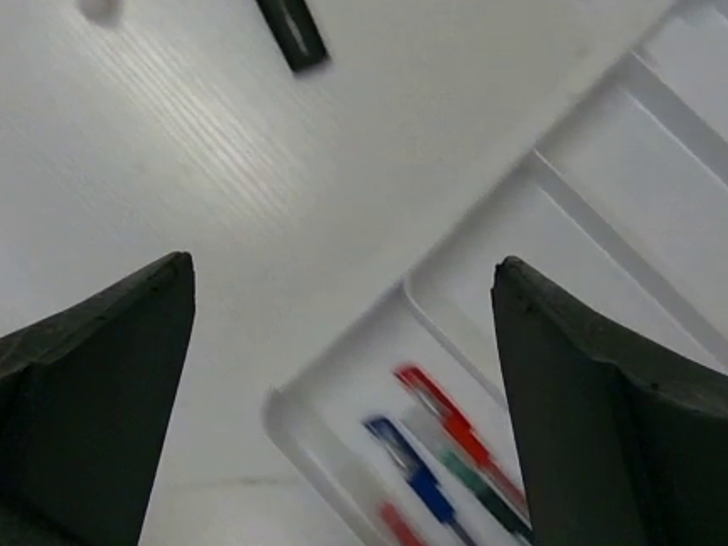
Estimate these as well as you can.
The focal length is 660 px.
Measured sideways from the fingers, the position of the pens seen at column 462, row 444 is 5.6 cm to the right.
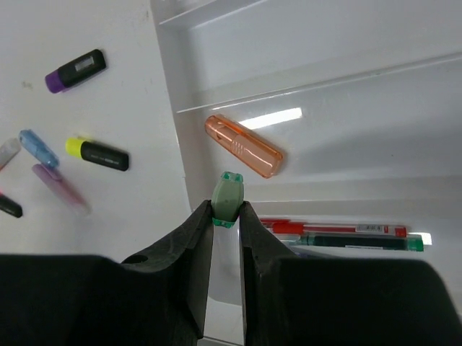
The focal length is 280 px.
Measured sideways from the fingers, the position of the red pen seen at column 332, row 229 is 9.1 cm to the right.
